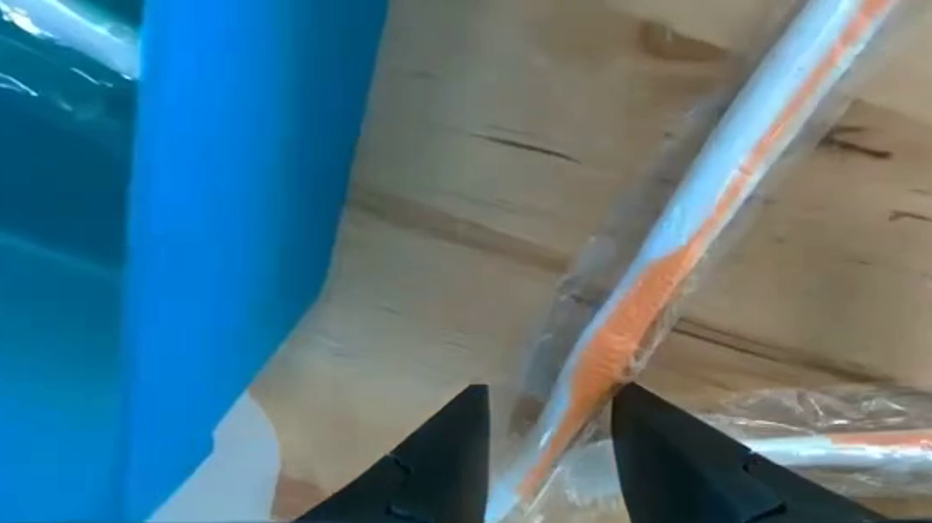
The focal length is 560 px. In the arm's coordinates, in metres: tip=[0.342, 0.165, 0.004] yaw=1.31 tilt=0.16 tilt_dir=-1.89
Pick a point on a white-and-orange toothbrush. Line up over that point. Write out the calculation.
White-and-orange toothbrush: pixel (667, 240)
Spot straight below the gripper: (563, 388)
Error right in the picture ≈ 0.019 m
Error up in the picture ≈ 0.031 m
Picture right, in the arm's axes = (cos(yaw), sin(yaw)) = (cos(1.31), sin(1.31)) = (0.258, 0.966)
Picture up, in the arm's axes = (-sin(yaw), cos(yaw)) = (-0.966, 0.258)
Move = error right * picture right + error up * picture up = 0.019 * (0.258, 0.966) + 0.031 * (-0.966, 0.258) = (-0.025, 0.026) m
New position = tip + move = (0.342, 0.165) + (-0.025, 0.026) = (0.317, 0.191) m
Distance to move = sqrt((-0.025)^2 + 0.026^2) = 0.036 m
Lined up already (within 0.02 m)? 0.036 >= 0.02, so no
